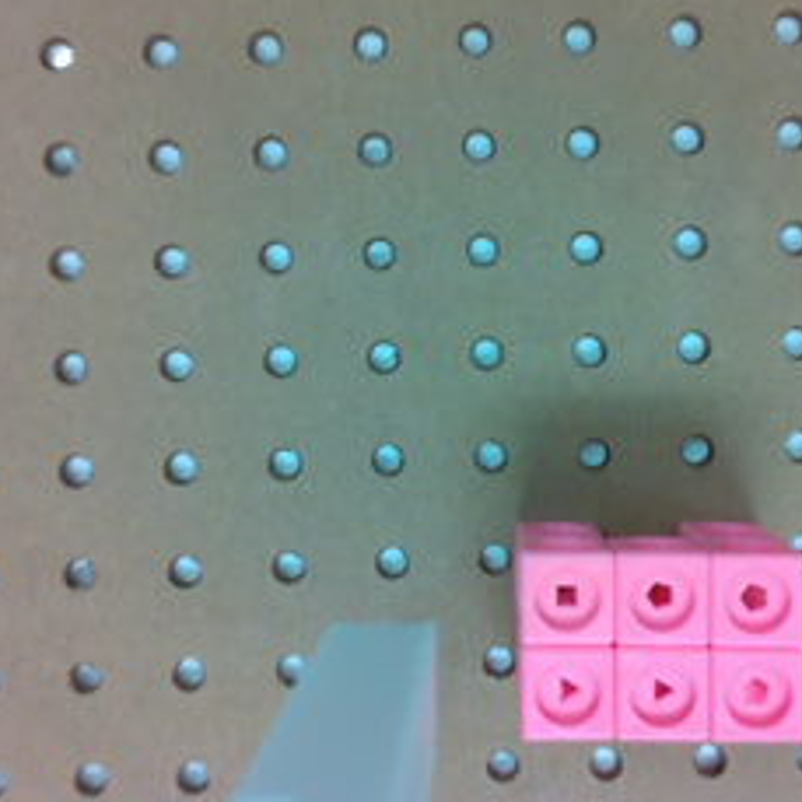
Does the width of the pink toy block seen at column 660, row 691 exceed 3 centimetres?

No

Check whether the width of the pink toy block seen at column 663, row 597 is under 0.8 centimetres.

No

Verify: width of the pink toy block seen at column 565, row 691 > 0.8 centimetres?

Yes

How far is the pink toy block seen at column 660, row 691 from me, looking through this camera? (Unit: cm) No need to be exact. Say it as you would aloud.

Twenty-three centimetres

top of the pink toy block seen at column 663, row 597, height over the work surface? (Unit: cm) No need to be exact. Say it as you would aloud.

Four centimetres

